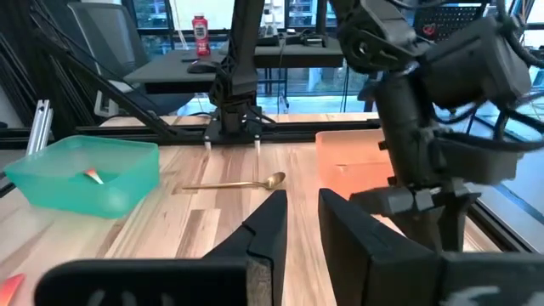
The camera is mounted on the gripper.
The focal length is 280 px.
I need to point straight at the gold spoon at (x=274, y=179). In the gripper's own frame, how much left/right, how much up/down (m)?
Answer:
The alignment correction needed for the gold spoon at (x=274, y=179) in gripper coordinates is 0.015 m to the left and 0.151 m down.
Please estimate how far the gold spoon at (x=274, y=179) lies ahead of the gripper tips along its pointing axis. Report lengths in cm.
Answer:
The approach-axis offset between the TCP and the gold spoon at (x=274, y=179) is 32.8 cm.
